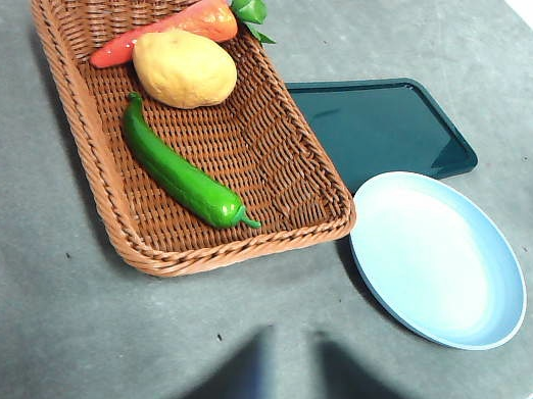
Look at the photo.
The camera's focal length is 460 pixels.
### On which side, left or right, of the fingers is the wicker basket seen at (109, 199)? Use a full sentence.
With respect to the fingers, the wicker basket seen at (109, 199) is located on the left.

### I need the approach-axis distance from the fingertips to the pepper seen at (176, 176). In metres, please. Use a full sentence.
The remaining forward travel before the fingers are even with the pepper seen at (176, 176) is 0.240 metres.

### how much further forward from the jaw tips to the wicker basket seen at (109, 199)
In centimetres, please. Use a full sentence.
Moving straight along its axis, the tool tip reaches the level of the wicker basket seen at (109, 199) after 16.9 centimetres.

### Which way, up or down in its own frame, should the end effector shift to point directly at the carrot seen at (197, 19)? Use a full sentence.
For pointing at the carrot seen at (197, 19), the required vertical shift in the gripper's frame is up.

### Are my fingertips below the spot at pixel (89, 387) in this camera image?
No.

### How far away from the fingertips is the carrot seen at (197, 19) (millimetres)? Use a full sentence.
The carrot seen at (197, 19) lies roughly 382 millimetres from the fingertips.

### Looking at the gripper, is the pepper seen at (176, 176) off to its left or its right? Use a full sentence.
Horizontally, the pepper seen at (176, 176) is offset from the gripper to the left.

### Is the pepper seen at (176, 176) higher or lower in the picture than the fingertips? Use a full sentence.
The pepper seen at (176, 176) is higher in the picture.

